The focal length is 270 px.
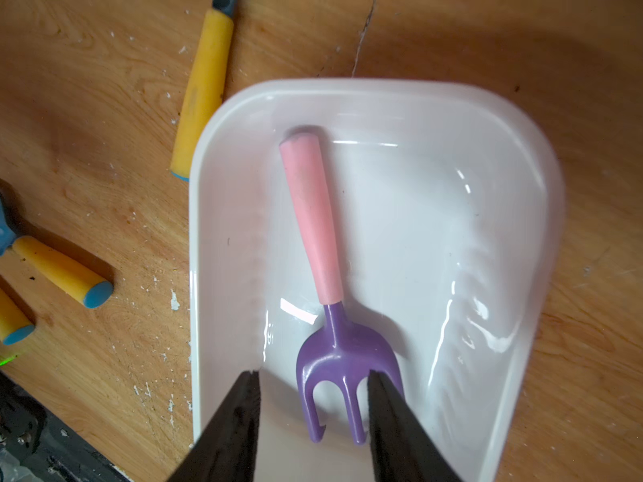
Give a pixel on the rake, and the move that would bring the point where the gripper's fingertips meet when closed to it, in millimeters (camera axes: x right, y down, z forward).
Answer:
[314,233], offset (-5, -53, 73)

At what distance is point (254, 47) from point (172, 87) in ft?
0.238

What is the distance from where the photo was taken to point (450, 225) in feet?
0.553

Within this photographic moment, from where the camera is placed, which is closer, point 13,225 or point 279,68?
point 279,68

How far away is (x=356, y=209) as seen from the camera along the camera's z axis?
0.182 m

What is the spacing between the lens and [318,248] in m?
0.170

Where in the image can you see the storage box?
(484,249)

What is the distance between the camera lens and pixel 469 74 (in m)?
0.154

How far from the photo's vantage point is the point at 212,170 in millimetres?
152

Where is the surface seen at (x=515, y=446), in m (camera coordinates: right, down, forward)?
(0.135, 0.133, 0.190)

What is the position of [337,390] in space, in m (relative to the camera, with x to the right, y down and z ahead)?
(0.012, 0.109, 0.214)

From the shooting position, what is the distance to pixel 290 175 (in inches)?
6.69

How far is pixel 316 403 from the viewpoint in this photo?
0.222 m

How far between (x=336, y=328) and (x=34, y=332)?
36.2 cm

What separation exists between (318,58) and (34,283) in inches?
14.29

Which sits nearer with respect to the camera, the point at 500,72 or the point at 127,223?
the point at 500,72

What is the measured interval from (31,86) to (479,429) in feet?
1.366

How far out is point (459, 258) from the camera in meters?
0.171

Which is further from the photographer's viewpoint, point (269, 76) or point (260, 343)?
point (260, 343)
